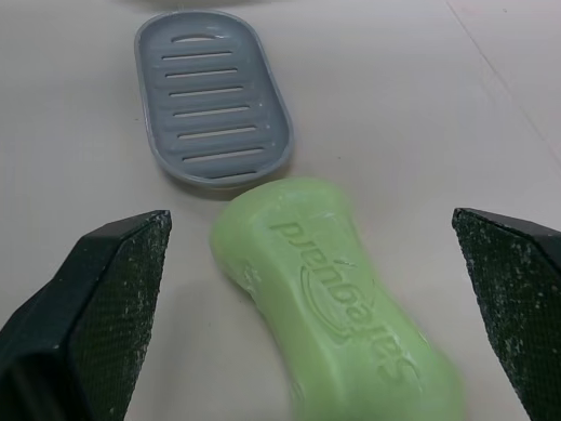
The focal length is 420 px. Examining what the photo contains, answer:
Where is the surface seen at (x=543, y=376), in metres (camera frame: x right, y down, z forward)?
(0.044, 0.028, 0.072)

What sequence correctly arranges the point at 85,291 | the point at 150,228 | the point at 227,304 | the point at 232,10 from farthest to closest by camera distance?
the point at 232,10
the point at 227,304
the point at 150,228
the point at 85,291

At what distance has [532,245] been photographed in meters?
0.074

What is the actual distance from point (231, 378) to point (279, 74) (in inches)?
4.83

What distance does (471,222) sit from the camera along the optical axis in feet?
0.315

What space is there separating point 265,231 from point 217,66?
92mm

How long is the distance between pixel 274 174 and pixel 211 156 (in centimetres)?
2.4

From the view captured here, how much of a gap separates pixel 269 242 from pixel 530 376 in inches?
2.61

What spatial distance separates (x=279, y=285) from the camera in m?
0.114

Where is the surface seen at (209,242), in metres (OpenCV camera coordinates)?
(-0.022, 0.010, 0.131)

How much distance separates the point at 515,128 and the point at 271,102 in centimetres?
10.9

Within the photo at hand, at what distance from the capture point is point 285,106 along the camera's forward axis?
0.531ft

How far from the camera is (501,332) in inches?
3.31

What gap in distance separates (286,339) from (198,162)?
0.225 ft

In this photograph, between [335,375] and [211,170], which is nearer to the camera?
[335,375]

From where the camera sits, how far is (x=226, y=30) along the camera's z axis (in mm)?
186

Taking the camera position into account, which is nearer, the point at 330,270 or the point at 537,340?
the point at 537,340

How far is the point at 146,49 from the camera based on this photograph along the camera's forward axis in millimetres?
174

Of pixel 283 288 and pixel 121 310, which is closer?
pixel 121 310

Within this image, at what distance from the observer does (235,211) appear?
0.413ft

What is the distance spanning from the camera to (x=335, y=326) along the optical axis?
0.109m

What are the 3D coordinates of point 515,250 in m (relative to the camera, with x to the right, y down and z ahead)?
(0.044, 0.007, 0.079)

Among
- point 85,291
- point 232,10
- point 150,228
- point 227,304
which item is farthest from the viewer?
point 232,10
